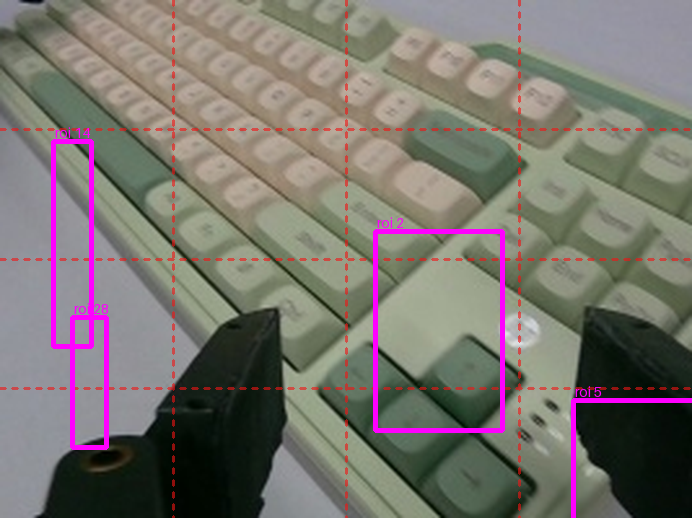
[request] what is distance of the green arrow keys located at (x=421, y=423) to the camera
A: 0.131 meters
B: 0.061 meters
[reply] A
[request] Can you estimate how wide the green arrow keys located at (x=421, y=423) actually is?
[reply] 0.017 meters
